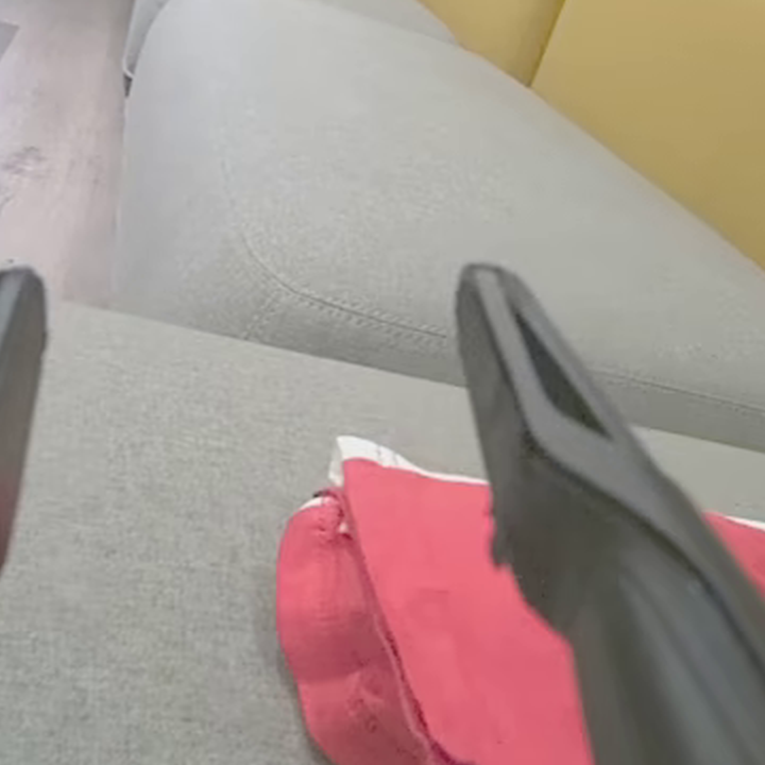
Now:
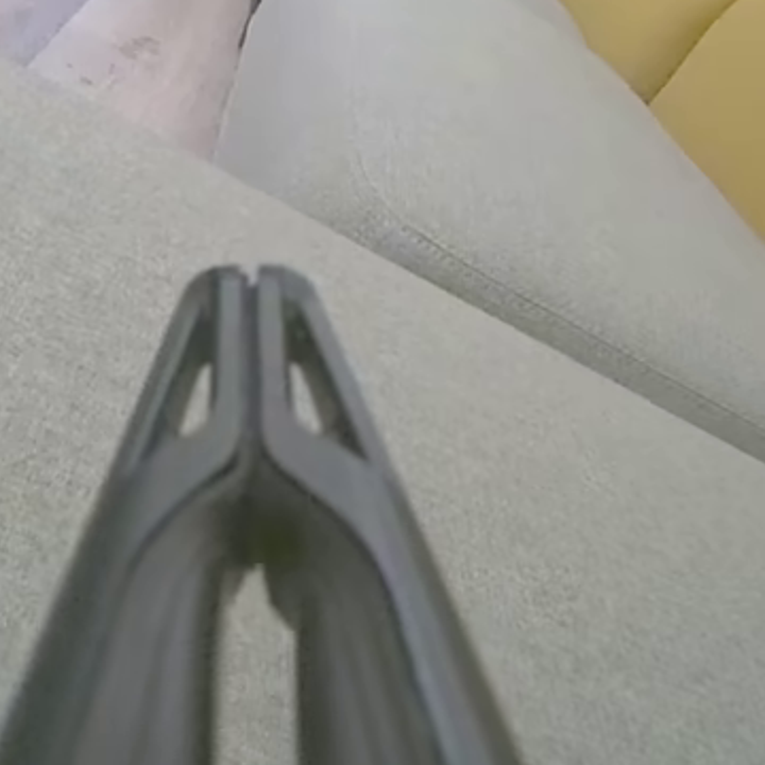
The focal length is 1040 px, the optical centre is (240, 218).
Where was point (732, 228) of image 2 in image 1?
[635, 193]
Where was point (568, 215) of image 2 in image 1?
[464, 235]
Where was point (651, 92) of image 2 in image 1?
[529, 75]
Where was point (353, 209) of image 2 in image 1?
[245, 293]
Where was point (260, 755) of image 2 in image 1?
out of view
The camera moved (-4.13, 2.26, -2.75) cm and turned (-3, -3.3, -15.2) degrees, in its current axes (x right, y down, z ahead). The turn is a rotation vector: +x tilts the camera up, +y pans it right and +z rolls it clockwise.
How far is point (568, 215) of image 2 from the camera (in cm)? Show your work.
In image 1: (464, 235)
Lens distortion: small
Corrected for the turn = (464, 235) rotated by (3, 3.3, 15.2) degrees = (521, 248)
Parallax in x = 521 - 568 = -47 px
Pixels from centre = 521 - 240 = 281 px
Depth = (focal length * move right - pixels from centre * move ahead) / parallax = (1040 * (-4.13) - 281 * (-2.75)) / (-47) = (-4295.2 - (-772.75)) / (-47) = -3522.45 / (-47) = 74.9 cm
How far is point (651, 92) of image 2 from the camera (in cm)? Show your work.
In image 1: (529, 75)
Lens distortion: small
Corrected for the turn = (529, 75) rotated by (3, 3.3, 15.2) degrees = (632, 108)
Parallax in x = 632 - 651 = -19 px
Pixels from centre = 632 - 240 = 392 px
Depth = (focal length * move right - pixels from centre * move ahead) / parallax = (1040 * (-4.13) - 392 * (-2.75)) / (-19) = (-4295.2 - (-1078)) / (-19) = -3217.2 / (-19) = 169.3 cm
